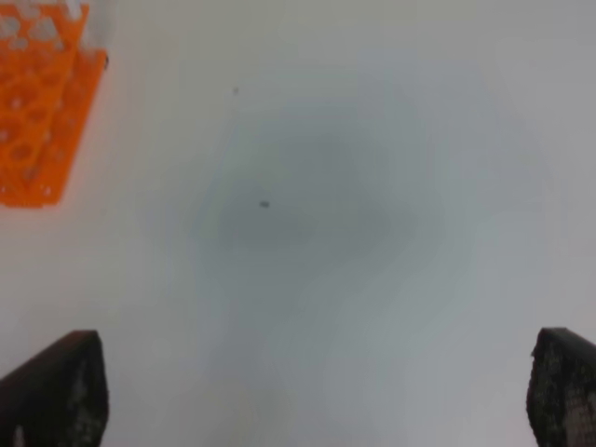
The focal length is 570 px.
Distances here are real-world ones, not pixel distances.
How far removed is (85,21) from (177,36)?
0.306ft

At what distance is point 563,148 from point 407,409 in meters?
0.258

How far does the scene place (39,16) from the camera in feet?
1.519

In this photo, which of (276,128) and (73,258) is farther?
(276,128)

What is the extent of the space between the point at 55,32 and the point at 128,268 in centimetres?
20.9

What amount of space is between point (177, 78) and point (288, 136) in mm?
119

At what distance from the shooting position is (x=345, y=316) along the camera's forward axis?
395 millimetres

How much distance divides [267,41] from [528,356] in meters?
0.353

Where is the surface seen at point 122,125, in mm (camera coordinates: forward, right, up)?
(484, -151, 84)

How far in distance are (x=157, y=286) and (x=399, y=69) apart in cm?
28.9

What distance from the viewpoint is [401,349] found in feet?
1.255

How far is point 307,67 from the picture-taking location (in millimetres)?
519

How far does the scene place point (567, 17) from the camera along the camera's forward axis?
556 mm

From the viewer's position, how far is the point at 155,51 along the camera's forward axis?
1.733ft

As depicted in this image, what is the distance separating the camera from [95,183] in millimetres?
452

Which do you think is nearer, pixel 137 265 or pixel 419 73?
pixel 137 265

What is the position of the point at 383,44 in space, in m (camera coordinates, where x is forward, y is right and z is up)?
(0.535, 0.078, 0.169)

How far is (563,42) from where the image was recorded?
1.764 ft

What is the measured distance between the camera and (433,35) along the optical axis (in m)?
0.541

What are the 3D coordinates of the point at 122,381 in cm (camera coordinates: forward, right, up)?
(37.1, -11.5, -10.2)

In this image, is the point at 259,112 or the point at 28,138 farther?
the point at 259,112

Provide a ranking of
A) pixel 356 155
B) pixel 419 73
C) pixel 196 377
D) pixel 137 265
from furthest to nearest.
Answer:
pixel 419 73, pixel 356 155, pixel 137 265, pixel 196 377

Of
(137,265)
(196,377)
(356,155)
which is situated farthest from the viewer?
(356,155)
